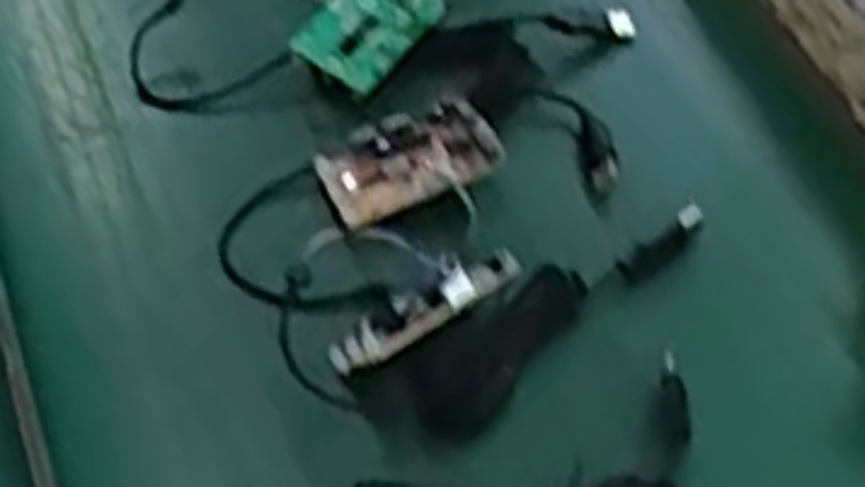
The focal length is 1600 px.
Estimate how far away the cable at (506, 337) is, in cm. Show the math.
Opposite edges: (366, 415), (702, 215)
Real size ≈ 16.4 cm
Size in pixels = √((702 − 366)² + (415 − 215)²) = 391 px
Distance from the camera = focal length × real size / size in pixels = 1600 × 16.4 / 391 = 67.1 cm
